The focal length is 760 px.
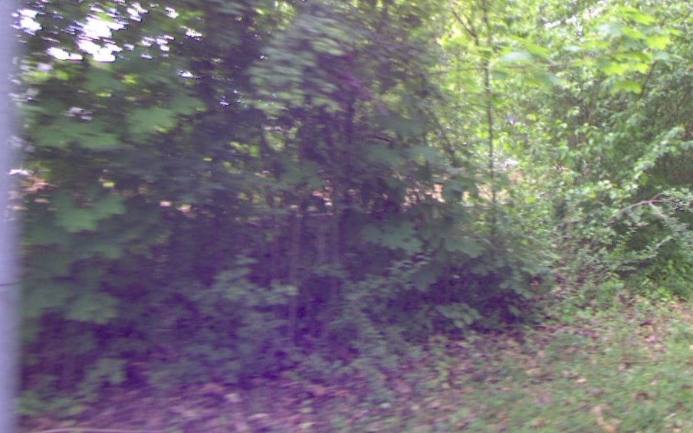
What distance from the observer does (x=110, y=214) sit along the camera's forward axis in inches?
130

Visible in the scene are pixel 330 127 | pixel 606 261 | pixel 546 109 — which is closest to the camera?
pixel 330 127

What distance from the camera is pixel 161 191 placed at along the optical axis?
3.60 metres

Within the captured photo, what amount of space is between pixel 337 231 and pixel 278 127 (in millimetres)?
780

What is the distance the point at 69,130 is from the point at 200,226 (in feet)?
3.47

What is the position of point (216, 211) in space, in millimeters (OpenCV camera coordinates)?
(-712, -24, 4103)

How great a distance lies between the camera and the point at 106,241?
3.35 metres

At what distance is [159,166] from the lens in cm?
356

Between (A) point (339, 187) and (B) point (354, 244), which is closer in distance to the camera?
(A) point (339, 187)

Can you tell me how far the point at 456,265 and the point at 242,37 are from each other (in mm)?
3640

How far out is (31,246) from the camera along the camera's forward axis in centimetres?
333

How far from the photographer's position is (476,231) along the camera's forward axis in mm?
6178

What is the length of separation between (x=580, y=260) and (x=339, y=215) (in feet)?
10.5

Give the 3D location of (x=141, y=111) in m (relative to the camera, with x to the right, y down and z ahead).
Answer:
(-1.00, -0.49, 3.60)

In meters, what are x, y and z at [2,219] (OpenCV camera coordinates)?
(-1.62, 0.02, 3.45)

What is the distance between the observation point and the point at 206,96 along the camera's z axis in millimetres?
4002

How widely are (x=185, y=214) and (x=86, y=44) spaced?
1042 millimetres

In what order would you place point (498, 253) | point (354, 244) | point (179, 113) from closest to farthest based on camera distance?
1. point (179, 113)
2. point (354, 244)
3. point (498, 253)

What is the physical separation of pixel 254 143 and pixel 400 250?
3.75 feet

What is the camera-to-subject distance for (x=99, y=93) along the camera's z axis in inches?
146

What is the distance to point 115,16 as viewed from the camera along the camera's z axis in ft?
12.9

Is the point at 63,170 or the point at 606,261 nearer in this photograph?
the point at 63,170

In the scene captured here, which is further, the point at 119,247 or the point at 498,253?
the point at 498,253
